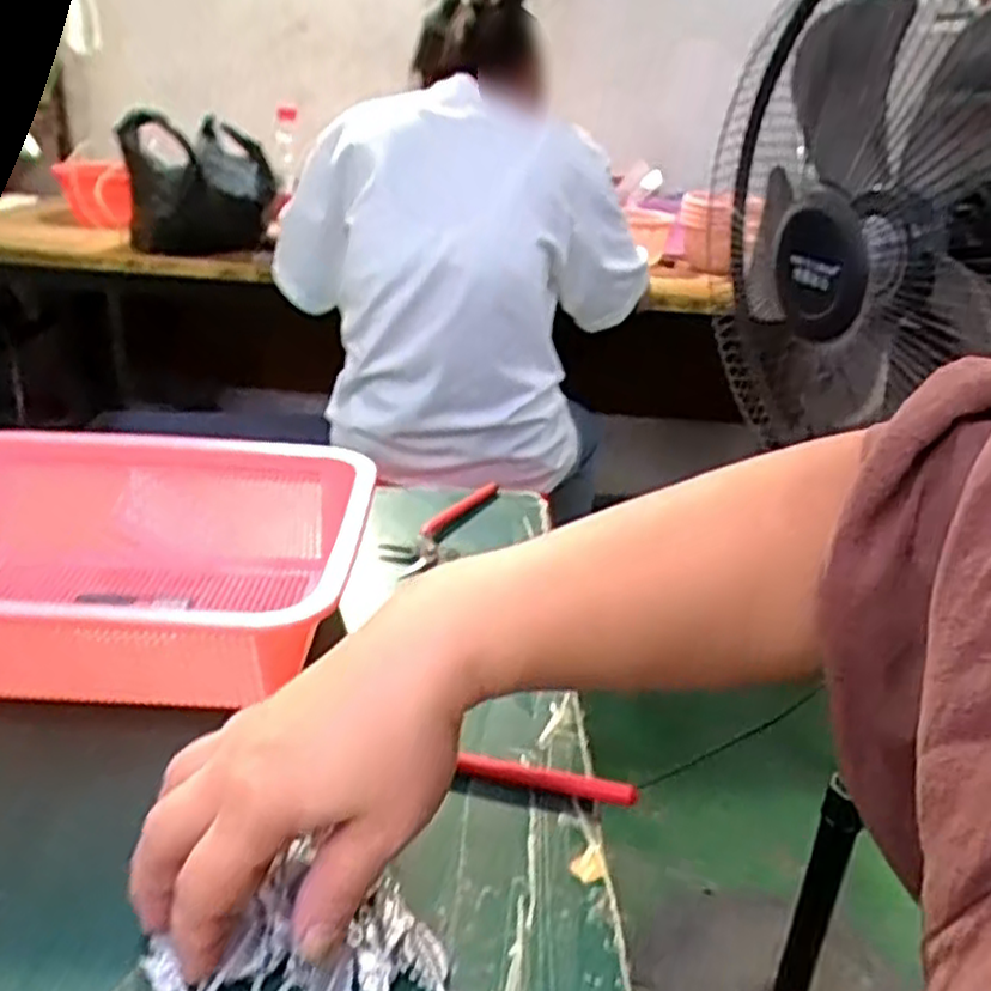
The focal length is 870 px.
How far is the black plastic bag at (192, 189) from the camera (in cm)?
131.7
